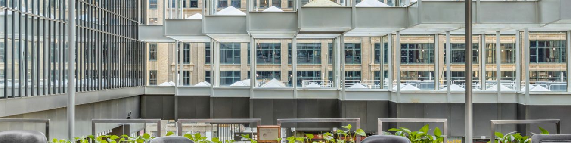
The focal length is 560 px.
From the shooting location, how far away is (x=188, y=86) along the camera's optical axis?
23895 mm

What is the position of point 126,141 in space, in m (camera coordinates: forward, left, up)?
(6.94, 1.98, -0.88)

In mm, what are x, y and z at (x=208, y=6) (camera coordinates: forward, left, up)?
(19736, 2725, 2311)

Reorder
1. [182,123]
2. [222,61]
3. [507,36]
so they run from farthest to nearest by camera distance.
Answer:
[222,61] > [507,36] > [182,123]

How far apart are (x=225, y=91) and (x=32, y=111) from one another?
7.19 meters

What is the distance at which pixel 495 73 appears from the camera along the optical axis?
17.5 metres

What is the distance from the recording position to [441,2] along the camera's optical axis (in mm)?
13502

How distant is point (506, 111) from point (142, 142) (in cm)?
1340

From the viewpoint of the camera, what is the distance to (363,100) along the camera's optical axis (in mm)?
19322

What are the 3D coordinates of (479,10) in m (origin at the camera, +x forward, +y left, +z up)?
(13.06, -4.50, 1.42)

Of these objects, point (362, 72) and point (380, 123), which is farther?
point (362, 72)

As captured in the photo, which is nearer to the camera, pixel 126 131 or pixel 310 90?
pixel 126 131

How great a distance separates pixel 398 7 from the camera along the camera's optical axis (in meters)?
15.5

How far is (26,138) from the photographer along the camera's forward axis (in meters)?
5.60

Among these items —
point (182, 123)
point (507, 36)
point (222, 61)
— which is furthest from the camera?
point (222, 61)

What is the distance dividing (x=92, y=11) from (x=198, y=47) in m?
4.86

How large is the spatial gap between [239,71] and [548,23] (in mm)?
12559

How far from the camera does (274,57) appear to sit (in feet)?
71.3

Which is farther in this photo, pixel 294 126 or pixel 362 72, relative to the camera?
pixel 362 72

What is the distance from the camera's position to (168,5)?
2724 cm

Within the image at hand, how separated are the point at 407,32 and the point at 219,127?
38.9 feet

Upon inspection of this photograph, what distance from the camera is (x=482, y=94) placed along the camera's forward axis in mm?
17374

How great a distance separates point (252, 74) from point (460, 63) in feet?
24.3
